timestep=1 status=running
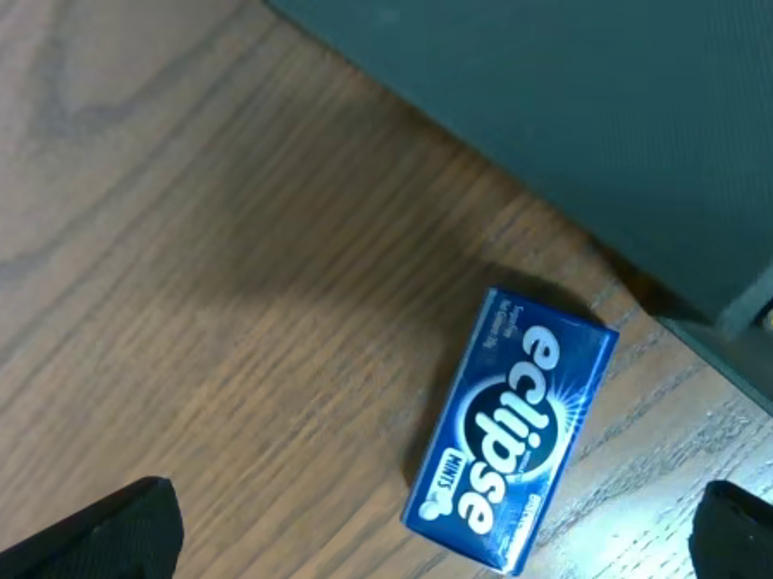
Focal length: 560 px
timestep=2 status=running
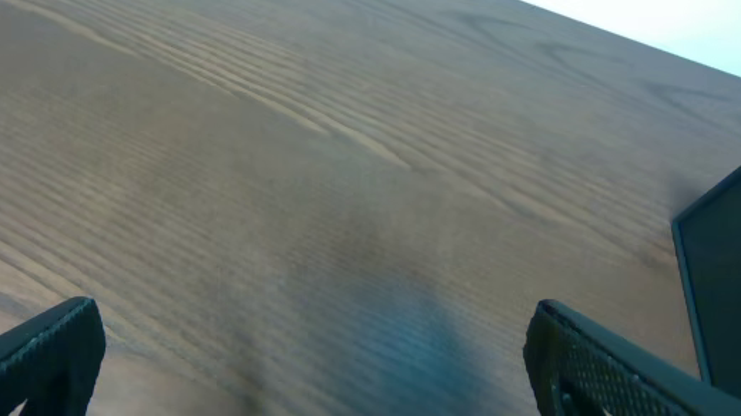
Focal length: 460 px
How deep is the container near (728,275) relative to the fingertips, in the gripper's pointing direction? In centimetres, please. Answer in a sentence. The forward offset of the container near (728,275) from the gripper's fingertips along the gripper's axis is 13.5 cm.
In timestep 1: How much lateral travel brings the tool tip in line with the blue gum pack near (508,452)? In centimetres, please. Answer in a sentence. The side offset from the fingertips to the blue gum pack near (508,452) works out to 2.3 cm right.
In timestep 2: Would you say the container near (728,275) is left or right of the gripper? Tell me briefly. Measured against the claw, the container near (728,275) lies right.
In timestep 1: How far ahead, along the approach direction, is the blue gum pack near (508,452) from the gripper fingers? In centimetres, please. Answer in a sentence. Only counting the approach direction, the blue gum pack near (508,452) is forward of the fingertip plane by 5.5 cm.
